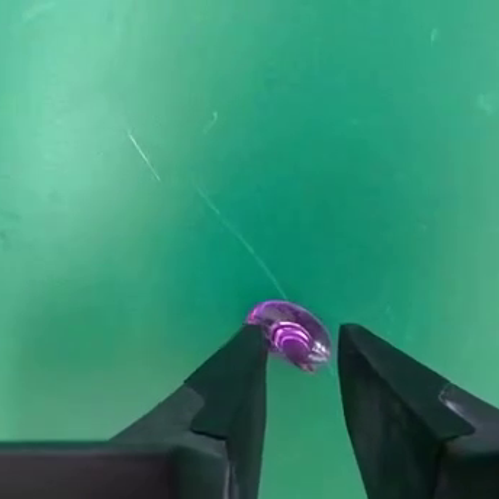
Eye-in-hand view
grip width for the small translucent purple trinket ... 1.3 centimeters.
the small translucent purple trinket size along longest axis ... 2.2 centimeters.
distance camera to the small translucent purple trinket ... 11.6 centimeters.
